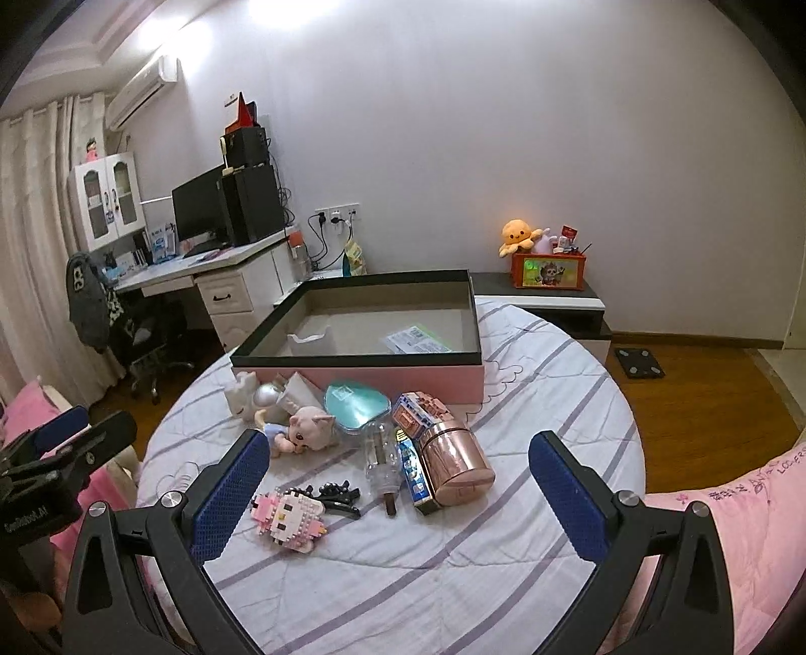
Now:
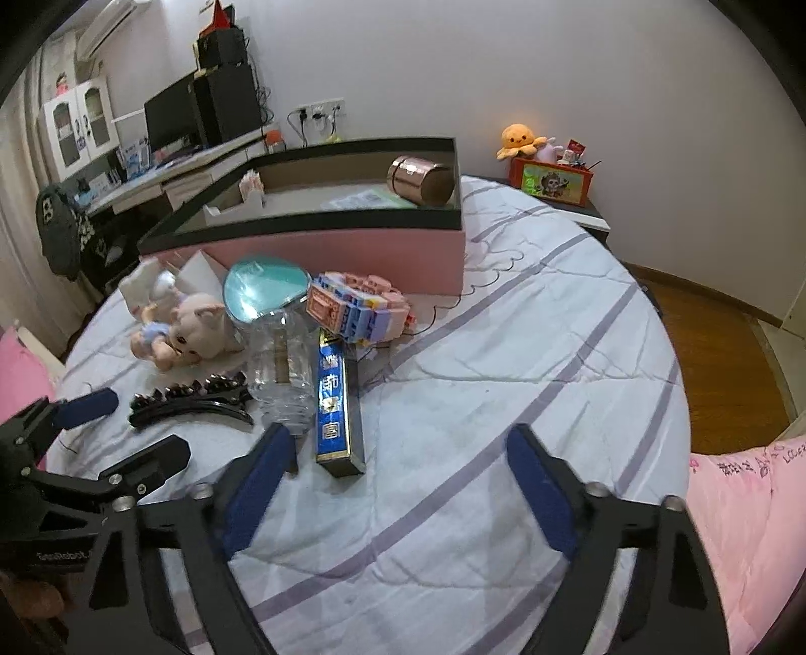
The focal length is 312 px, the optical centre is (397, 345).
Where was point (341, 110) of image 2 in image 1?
[356, 214]
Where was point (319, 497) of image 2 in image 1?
[412, 526]
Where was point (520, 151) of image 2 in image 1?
[519, 247]
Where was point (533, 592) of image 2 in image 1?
[540, 564]
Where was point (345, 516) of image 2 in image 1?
[429, 534]
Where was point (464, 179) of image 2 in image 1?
[477, 302]
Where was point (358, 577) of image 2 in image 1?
[440, 566]
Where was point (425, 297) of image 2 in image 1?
[460, 407]
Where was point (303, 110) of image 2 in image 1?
[321, 213]
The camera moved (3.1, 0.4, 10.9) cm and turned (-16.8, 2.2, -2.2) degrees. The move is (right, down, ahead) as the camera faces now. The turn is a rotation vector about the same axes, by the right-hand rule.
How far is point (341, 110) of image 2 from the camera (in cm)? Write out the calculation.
In image 1: (356, 214)
Lens distortion: too large to triangulate
Depth ≈ 109.6 cm
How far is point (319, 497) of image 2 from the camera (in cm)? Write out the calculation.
In image 1: (412, 526)
Lens distortion: too large to triangulate
Depth ≈ 11.8 cm
